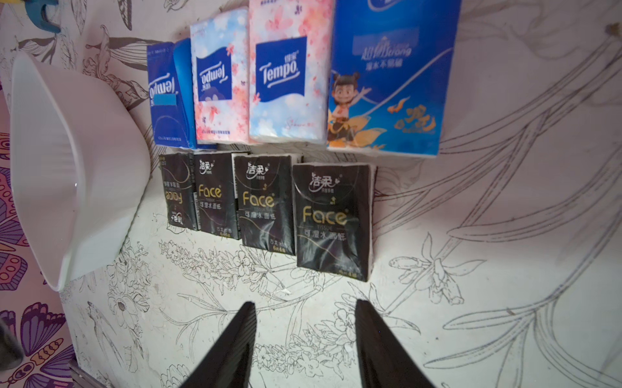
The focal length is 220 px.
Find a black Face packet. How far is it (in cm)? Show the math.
Location: (333, 189)
Edges: (330, 272), (334, 164)
Size in pixels = sqrt((334 - 330)^2 + (272 - 164)^2) = 108 px
Real size: about 6.0 cm
Distance from the camera = focal length * real size / size in pixels = 220 * 6.0 / 108 = 12.2 cm
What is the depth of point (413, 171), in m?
0.123
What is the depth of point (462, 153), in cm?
11.1
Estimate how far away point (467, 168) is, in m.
0.111
